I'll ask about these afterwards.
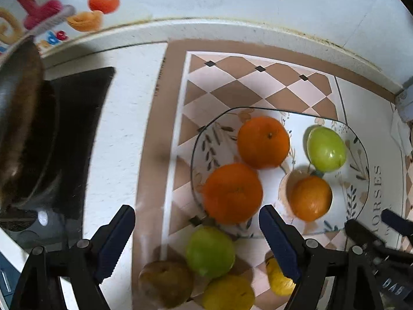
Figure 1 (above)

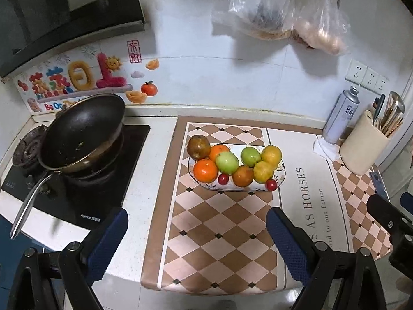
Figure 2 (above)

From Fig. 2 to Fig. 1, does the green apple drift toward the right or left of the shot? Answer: Right.
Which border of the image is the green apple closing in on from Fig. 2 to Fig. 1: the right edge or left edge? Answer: Right edge.
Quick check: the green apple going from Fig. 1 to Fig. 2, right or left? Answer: Left.
